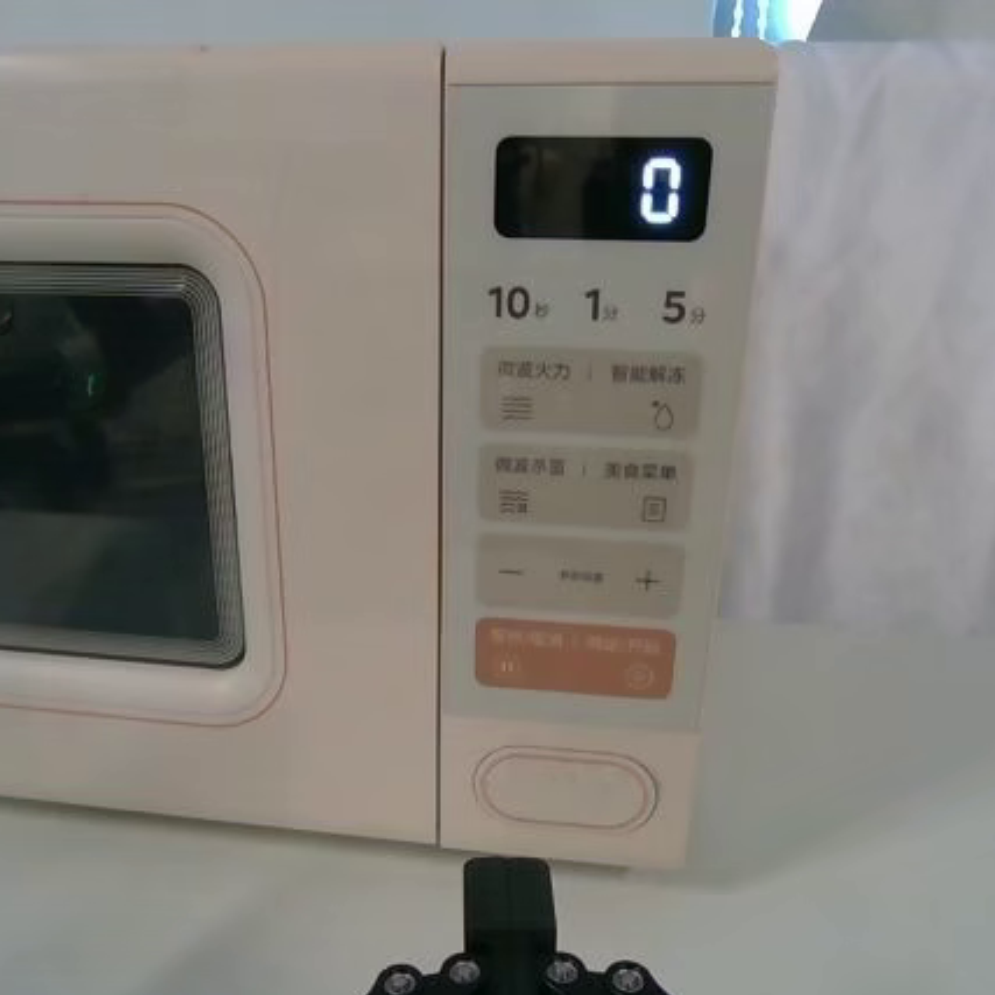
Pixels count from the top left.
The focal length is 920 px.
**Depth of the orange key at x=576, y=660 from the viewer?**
27.4 centimetres

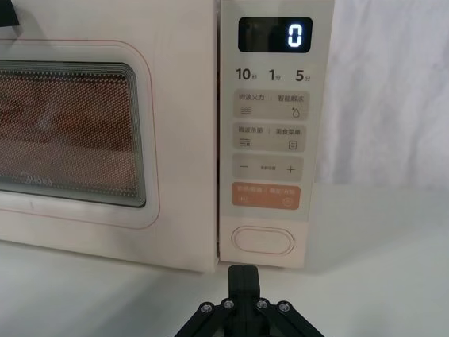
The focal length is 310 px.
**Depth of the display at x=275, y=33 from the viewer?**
22.6 centimetres

